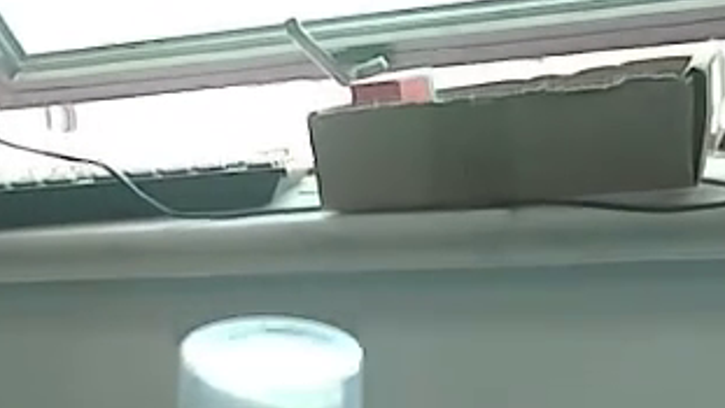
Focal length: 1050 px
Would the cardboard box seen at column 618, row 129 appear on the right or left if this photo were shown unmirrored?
Right.
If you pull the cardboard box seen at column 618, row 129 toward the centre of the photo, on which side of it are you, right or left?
Left.
